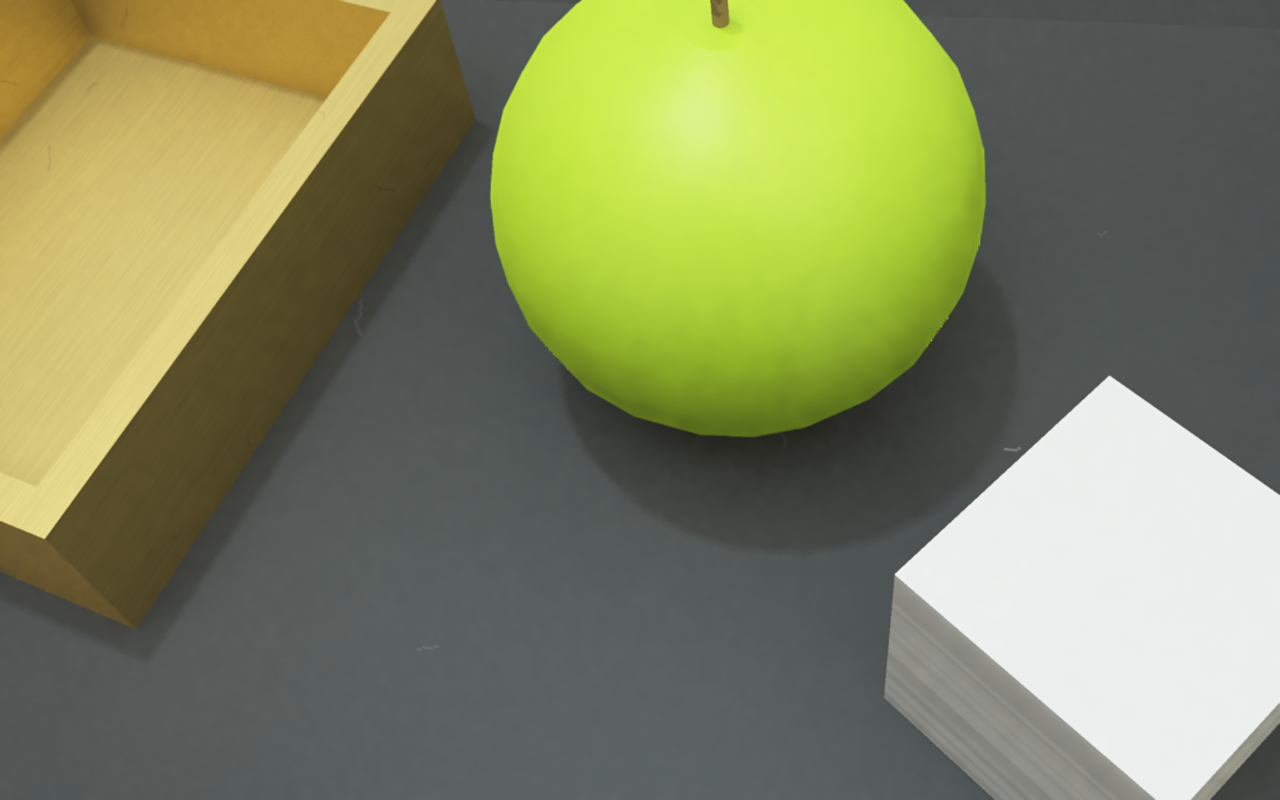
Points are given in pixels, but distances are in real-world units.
Next, the distance between point (355, 286) and point (41, 153). Say it as you would aloud.
Answer:
three inches
Which of point (1014, 767) or point (41, 153) is the shorter distance from the camera?
Answer:
point (1014, 767)
Would you say point (1040, 491) sits under 3.2 inches away from the camera? Yes or no?
Answer:
no
How far into the scene is point (194, 41), counting from the camera? Say it as you would aloud.
Answer:
twelve inches
Less than 7 inches from the camera: is that where point (1061, 233) is? Yes or no?
Answer:
no
Not the pixel distance, the real one: how far is point (1040, 491) from point (1061, 233)? Say it as you would aloud.
Answer:
four inches
i need the depth for point (290, 37)
Say it as you would aloud.
Answer:
eleven inches
Give the depth of point (355, 286) relative to the camera. Say it as you would aloud.
Answer:
eleven inches
